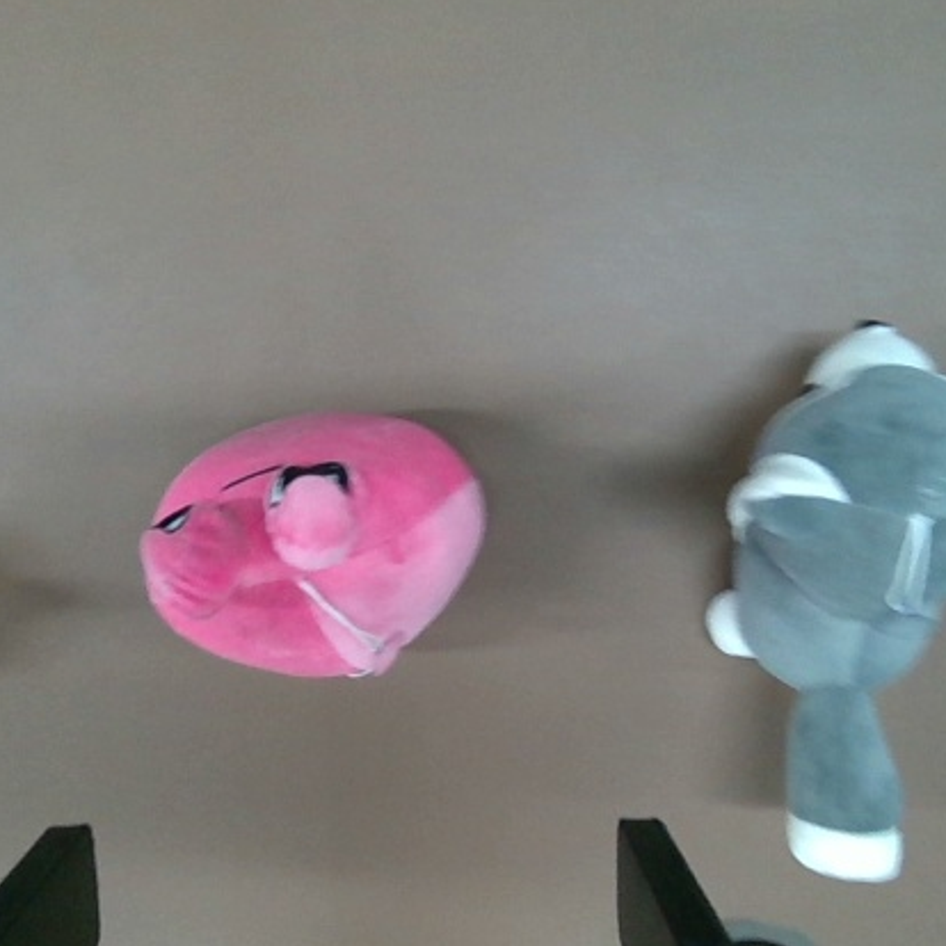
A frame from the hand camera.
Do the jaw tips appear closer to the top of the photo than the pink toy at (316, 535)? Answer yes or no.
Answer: No.
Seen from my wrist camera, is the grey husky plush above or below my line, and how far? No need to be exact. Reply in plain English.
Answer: Aligning the fingers with the grey husky plush, as seen in the wrist camera, takes a vertical move of 0.05 m up.
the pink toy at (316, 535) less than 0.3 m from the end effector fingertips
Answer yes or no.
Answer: yes
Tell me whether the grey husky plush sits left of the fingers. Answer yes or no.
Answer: no
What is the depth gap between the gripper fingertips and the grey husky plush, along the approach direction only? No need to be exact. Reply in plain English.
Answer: For the fingertips to be even with the grey husky plush, the arm must advance 0.21 m.
